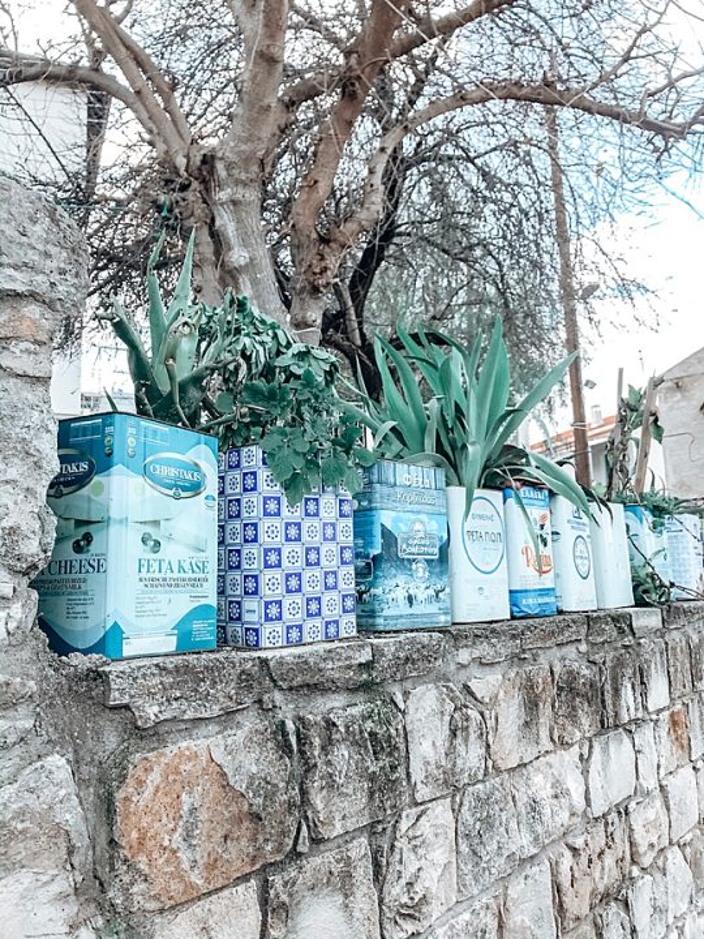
How much is the width of the tin can planter at pixel column 131, row 539 in centimeters? Round it. Don't use digits.
Answer:
Twenty-two centimetres.
Let's figure out how wide the blue feta tin at pixel column 280, row 558 is. In centimeters, please. Round it. Don't use digits.
Answer:
Twenty-two centimetres.
longest dimension the tin can planter at pixel column 131, row 539
In centimeters, please. Round it. Don't use digits.
Answer:
Thirty-four centimetres.
What's the depth of the tin can planter at pixel column 131, row 539 in this frame in centimeters? Round it. Don't use digits.
Answer:
One hundred sixty-two centimetres.
Figure out the length of the potted plant at pixel column 261, row 459. In centimeters, please. Round it. Don't use digits.
Answer:
Sixty-eight centimetres.
Camera-to-potted plant at pixel column 261, row 459 range in centimeters? Round it. Don't use digits.
Answer:
One hundred eighty-six centimetres.
